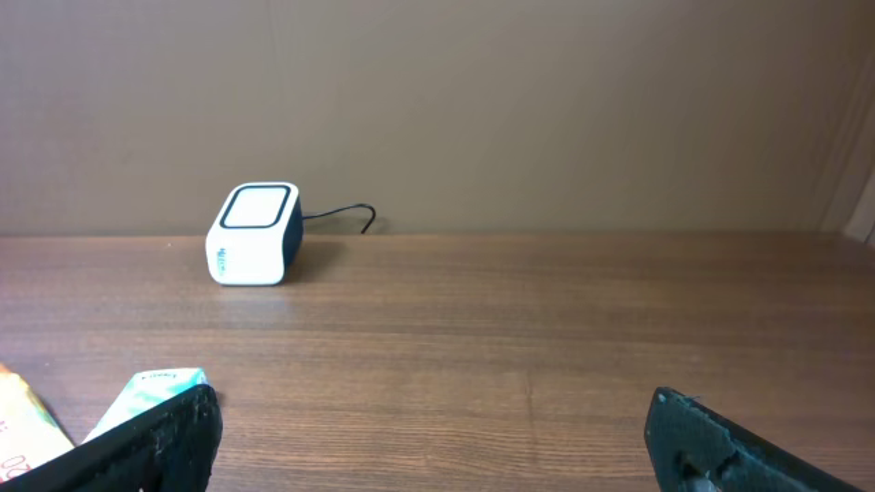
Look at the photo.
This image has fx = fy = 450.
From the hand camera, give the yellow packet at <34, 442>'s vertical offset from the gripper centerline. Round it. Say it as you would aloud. Down by seventeen centimetres.
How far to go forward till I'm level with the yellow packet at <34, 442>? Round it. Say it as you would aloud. Fourteen centimetres.
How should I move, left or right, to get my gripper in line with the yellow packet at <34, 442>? Left.
